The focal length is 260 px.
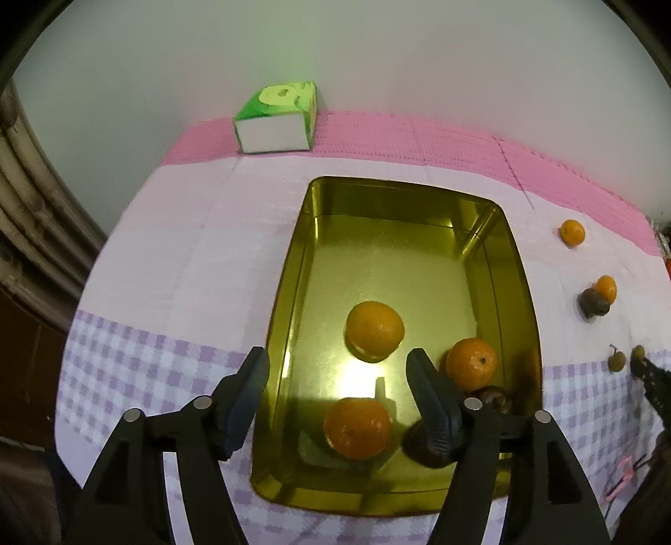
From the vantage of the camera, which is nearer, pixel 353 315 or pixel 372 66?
pixel 353 315

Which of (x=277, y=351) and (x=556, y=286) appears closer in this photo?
(x=277, y=351)

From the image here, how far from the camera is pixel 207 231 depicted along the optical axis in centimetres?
24.0

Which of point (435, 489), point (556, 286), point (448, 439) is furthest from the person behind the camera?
point (556, 286)

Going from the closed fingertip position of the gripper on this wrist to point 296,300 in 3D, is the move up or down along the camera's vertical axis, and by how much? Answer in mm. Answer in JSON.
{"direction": "up", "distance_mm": 22}

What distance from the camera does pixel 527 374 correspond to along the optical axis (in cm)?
13.7

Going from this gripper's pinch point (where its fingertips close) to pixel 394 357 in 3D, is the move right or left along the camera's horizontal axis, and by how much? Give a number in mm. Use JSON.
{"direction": "right", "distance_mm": 42}

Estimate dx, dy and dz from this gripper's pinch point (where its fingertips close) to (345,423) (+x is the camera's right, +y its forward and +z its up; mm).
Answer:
(6, 1, -44)

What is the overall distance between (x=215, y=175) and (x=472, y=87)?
41.4 centimetres

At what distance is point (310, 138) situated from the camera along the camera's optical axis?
0.976ft

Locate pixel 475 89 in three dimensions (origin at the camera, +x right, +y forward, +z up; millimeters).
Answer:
(224, 282, 314)

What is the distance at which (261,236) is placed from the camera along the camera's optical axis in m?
0.234

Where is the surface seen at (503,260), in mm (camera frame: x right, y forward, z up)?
(144, 188, 21)

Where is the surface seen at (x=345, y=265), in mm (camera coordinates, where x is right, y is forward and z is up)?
(8, 218, 16)

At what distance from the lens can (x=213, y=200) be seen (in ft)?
0.861

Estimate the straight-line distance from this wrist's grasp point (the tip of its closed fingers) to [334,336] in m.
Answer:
0.058

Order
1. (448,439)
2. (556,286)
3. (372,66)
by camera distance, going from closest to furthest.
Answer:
(448,439), (556,286), (372,66)

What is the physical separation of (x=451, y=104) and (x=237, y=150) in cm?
34.6

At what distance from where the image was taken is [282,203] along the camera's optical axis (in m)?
0.256

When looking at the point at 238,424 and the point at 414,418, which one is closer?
the point at 238,424

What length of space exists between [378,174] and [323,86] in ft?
0.668

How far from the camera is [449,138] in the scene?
13.18 inches

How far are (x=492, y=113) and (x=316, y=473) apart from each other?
53.1cm

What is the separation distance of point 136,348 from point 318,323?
0.172 meters

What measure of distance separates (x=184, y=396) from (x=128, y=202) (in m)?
0.731

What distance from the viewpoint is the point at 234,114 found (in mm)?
369

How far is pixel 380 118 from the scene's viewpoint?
35.5cm
